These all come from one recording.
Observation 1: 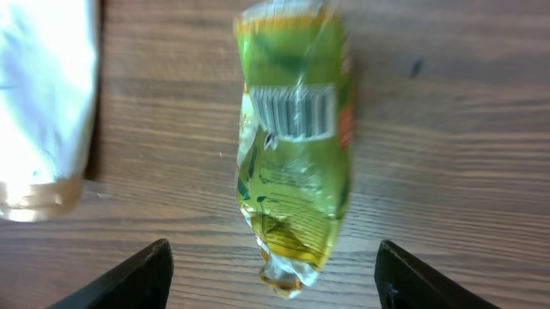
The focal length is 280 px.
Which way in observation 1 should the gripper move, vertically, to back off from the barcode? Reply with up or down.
Down.
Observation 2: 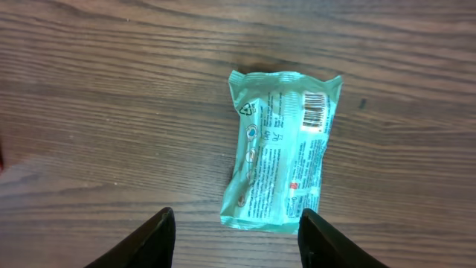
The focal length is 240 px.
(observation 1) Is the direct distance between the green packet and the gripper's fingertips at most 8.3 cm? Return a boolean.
True
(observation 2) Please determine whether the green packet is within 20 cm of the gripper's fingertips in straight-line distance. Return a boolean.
True
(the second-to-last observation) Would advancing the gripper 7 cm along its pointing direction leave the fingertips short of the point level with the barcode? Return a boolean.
False
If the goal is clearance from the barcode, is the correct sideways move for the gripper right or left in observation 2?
Left.
